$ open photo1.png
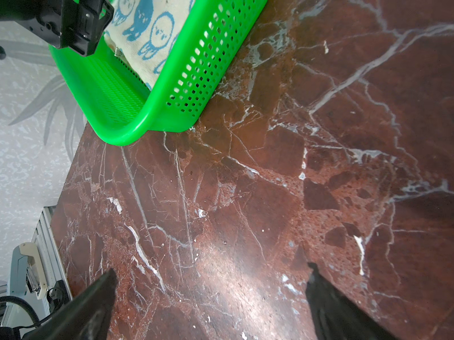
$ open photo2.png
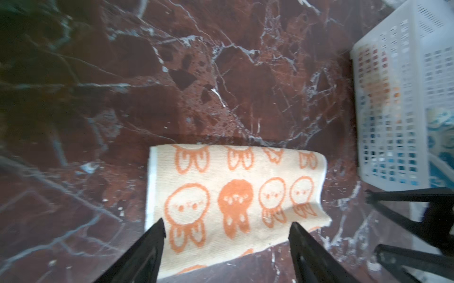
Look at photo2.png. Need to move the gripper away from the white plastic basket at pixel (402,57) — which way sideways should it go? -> left
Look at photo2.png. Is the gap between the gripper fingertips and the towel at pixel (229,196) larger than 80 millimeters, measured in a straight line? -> yes
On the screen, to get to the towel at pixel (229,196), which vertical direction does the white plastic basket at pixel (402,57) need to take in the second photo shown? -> down
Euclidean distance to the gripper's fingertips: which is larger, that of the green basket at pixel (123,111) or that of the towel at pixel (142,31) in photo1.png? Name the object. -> the towel
